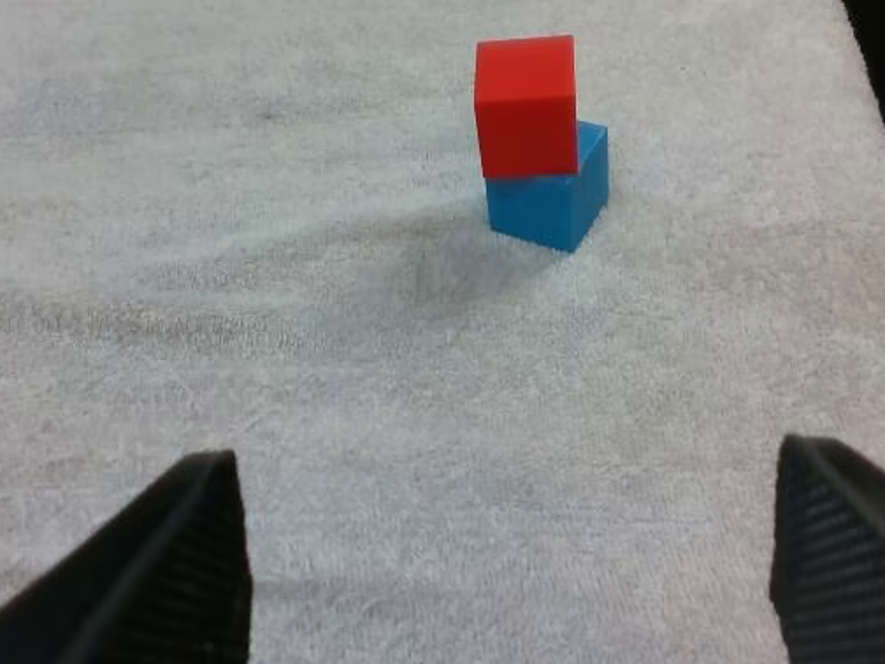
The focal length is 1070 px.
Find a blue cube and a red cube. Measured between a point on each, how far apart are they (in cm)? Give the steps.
Blue cube: at (541, 209), depth ≈ 44.0 cm
Red cube: at (527, 74), depth ≈ 41.2 cm
Gap in the image plane ≈ 5.0 cm
Depth gap = 44.0 − 41.2 = 2.8 cm
Distance = √(gap in the image plane² + depth gap²) = √(5.0² + 2.8²) = 5.7 cm
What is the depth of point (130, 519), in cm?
9.6
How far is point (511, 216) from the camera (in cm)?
45.0
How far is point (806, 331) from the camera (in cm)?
40.7
